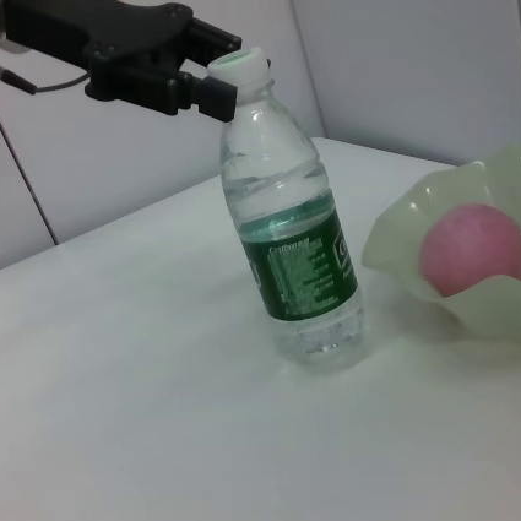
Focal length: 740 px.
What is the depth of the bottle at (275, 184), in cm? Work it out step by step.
True span ≈ 18.6 cm
Endpoints: (238, 51), (325, 359)
Apparent span = sqrt((325 - 238)^2 + (359 - 51)^2) = 320 px
Distance = focal length * true span / apparent span = 740 * 18.6 / 320 = 43.0 cm
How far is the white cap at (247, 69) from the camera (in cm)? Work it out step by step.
True span ≈ 2.8 cm
Endpoints: (219, 79), (268, 63)
Apparent span = sqrt((268 - 219)^2 + (79 - 63)^2) = 52 px
Distance = focal length * true span / apparent span = 740 * 2.8 / 52 = 39.8 cm
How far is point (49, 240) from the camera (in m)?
0.879
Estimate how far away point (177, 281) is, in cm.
64.9
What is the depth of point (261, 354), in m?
0.497
